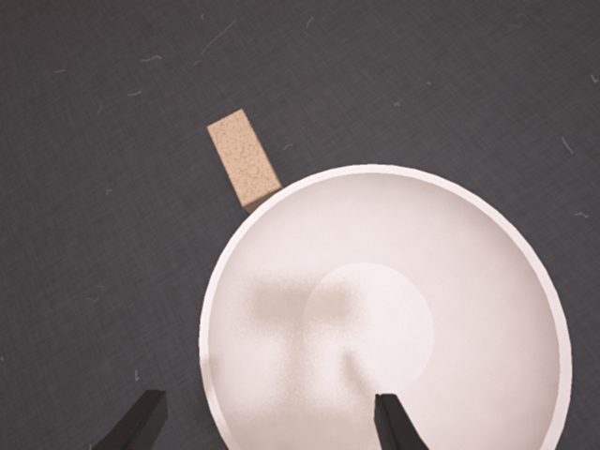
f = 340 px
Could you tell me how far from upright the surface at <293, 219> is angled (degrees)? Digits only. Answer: 35
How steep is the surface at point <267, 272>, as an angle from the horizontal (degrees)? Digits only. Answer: 46
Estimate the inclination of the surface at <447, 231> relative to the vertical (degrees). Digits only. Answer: 41
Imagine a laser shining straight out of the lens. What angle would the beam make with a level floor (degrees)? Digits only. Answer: 73
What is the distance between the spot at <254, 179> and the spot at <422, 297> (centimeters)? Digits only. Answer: 12.5
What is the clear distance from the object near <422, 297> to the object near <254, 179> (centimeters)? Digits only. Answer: 1.0
